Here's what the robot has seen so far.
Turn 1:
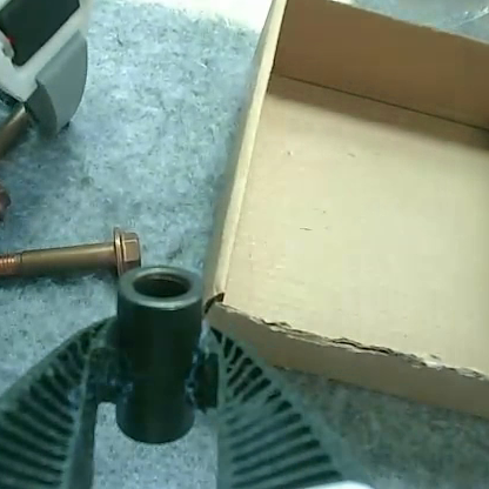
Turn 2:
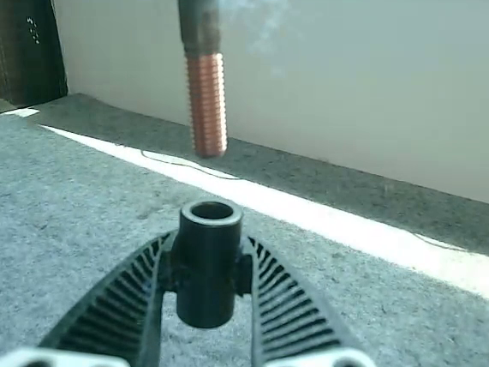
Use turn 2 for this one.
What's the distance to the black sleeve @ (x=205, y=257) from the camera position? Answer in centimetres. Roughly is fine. 11 centimeters
